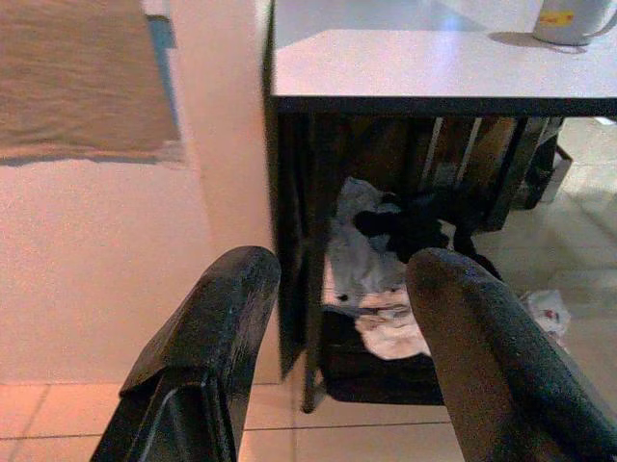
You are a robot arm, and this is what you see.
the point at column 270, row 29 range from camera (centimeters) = 51.0
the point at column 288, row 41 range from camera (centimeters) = 47.6
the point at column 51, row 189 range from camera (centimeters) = 52.0
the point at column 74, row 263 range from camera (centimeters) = 61.3
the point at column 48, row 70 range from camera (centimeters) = 41.0
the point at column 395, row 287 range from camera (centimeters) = 76.3
